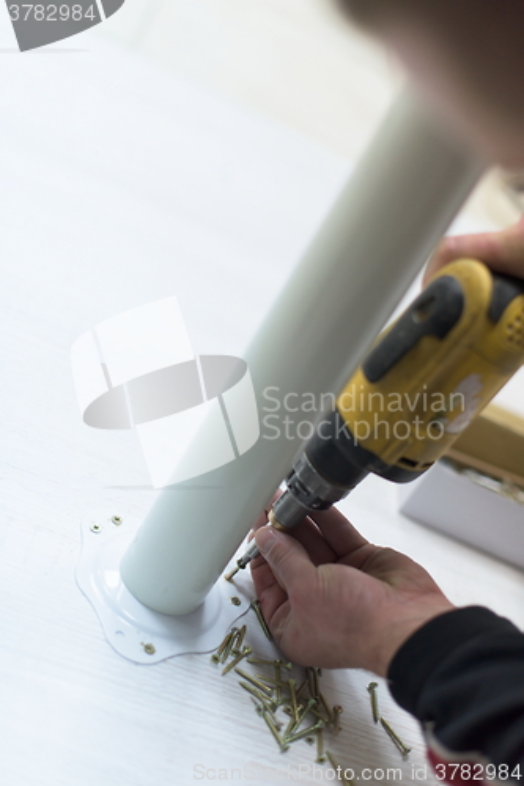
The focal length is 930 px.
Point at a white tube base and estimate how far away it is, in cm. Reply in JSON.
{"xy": [136, 617], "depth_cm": 83.0}
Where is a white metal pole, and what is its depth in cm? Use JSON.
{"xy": [310, 343], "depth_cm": 72.0}
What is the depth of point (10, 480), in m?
0.872
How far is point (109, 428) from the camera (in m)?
0.985
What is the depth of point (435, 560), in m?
1.078
